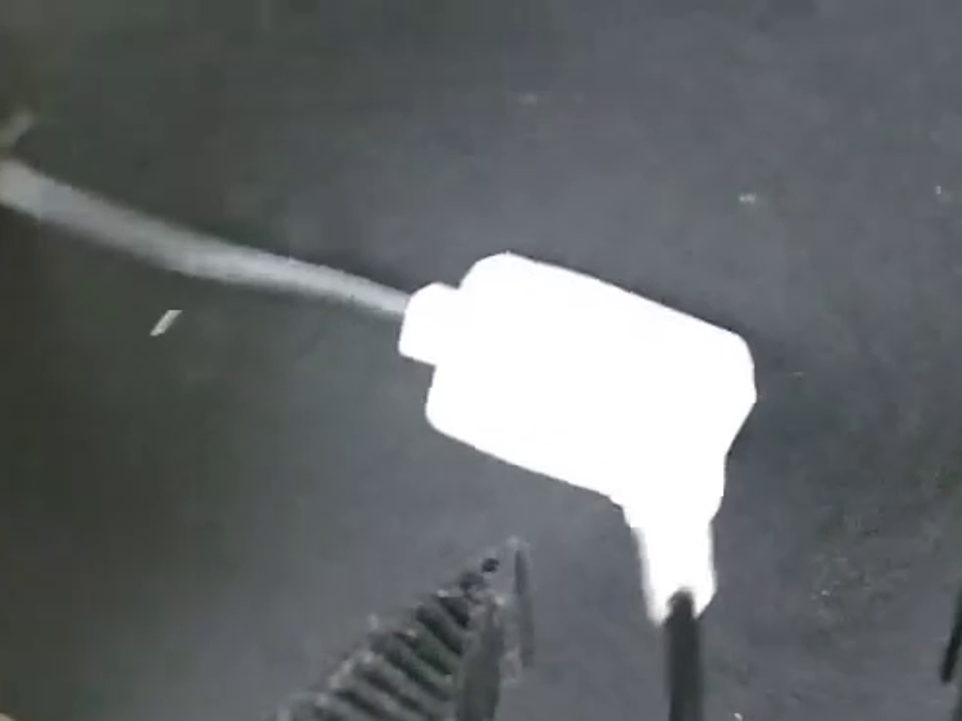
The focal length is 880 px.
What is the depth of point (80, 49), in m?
0.14
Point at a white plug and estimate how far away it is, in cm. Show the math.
Location: (582, 388)
Opposite edges: (466, 276), (721, 500)
Size in the image = sqrt((721 - 466)**2 + (500 - 276)**2) = 339 px
Real size ~ 6.3 cm
Depth = focal length * real size / size in the image = 880 * 6.3 / 339 = 16.4 cm
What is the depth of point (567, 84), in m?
0.14
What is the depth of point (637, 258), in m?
0.15
